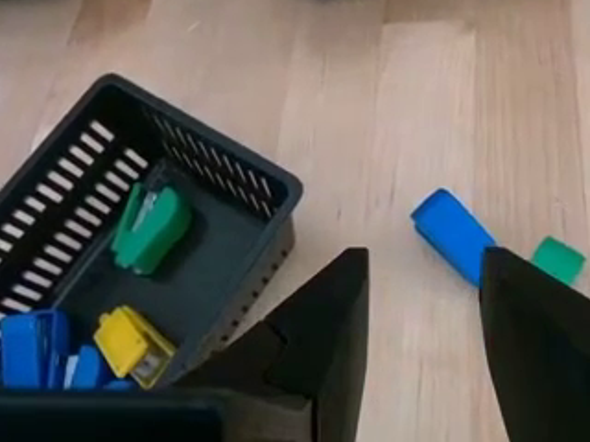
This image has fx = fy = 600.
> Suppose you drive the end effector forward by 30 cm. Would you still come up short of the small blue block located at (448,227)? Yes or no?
no
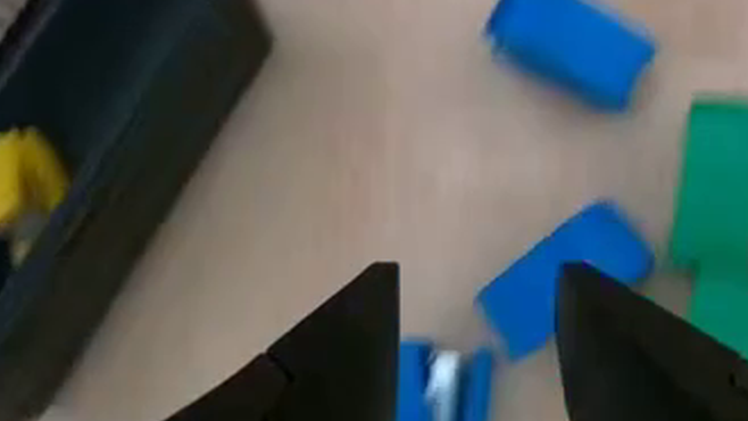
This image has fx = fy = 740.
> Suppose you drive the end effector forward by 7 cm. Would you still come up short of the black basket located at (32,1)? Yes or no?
yes
